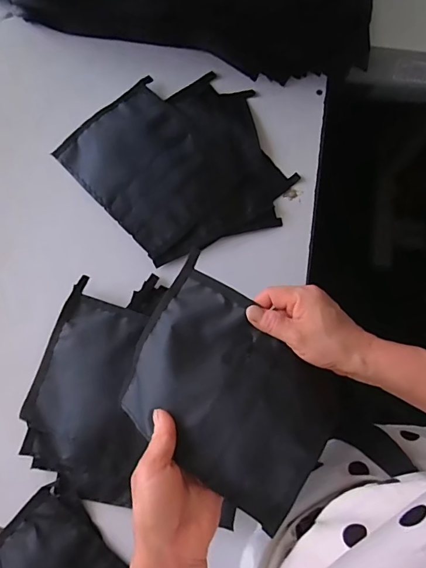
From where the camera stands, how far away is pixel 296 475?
1.113ft

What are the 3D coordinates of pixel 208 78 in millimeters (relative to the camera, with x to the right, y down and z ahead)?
(-6, -282, 584)

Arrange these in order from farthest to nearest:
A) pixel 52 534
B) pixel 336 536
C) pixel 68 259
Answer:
pixel 68 259 > pixel 52 534 > pixel 336 536

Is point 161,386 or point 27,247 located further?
point 27,247

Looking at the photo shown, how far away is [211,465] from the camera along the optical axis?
0.346m

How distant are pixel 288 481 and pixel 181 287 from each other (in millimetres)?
199

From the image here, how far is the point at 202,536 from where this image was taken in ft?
1.066

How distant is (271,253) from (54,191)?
28.9cm

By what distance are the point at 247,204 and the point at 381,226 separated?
2.477 feet

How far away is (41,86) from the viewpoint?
0.576 metres

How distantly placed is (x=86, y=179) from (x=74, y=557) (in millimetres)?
431

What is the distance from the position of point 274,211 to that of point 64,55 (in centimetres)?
35.9

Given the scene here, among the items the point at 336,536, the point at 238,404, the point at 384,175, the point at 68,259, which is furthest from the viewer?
the point at 384,175

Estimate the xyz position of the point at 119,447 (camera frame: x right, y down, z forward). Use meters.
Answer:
(-0.102, 0.178, 0.463)

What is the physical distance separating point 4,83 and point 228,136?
0.316 m

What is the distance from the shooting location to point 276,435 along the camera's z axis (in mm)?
355

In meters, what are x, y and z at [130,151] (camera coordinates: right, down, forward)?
(-0.105, -0.169, 0.540)

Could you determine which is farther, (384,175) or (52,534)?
(384,175)

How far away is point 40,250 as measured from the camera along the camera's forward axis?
1.725ft

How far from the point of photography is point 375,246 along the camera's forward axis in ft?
3.906

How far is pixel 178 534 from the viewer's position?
317 mm

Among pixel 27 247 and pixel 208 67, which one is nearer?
pixel 27 247

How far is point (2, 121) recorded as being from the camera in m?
0.566
